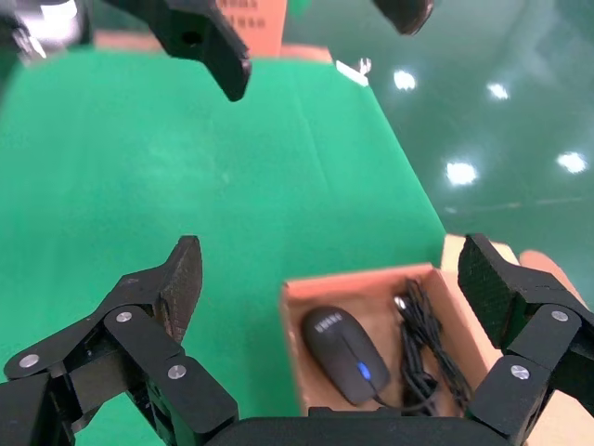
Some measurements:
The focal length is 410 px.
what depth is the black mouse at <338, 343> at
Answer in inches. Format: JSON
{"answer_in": 14.8}
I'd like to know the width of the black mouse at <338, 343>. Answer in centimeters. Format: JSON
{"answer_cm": 5.3}
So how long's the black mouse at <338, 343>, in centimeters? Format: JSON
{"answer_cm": 9.6}
